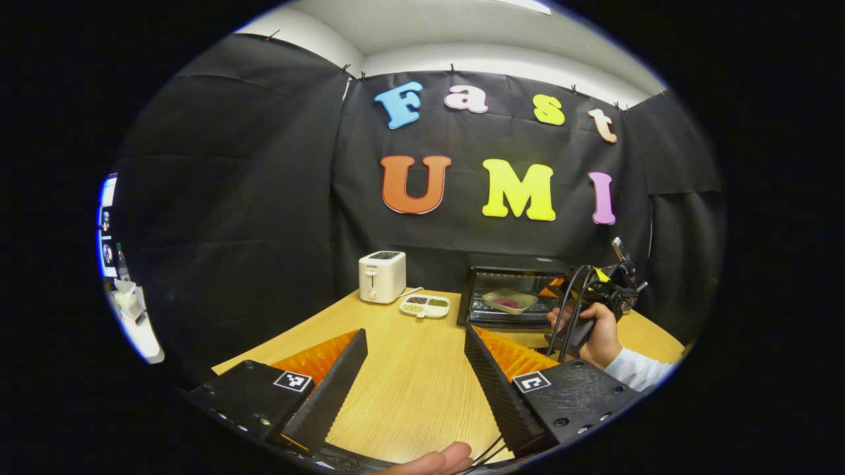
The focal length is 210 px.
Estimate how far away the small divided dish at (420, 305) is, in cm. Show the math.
Physical size ~ 14.8 cm
Edge pixels: (400, 304), (449, 308)
Size in the image = sqrt((449 - 400)**2 + (308 - 304)**2) = 49 px
Distance = focal length * physical size / size in the image = 210 * 14.8 / 49 = 63.4 cm
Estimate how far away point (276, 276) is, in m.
0.649
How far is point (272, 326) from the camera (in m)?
0.617
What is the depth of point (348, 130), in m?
0.838
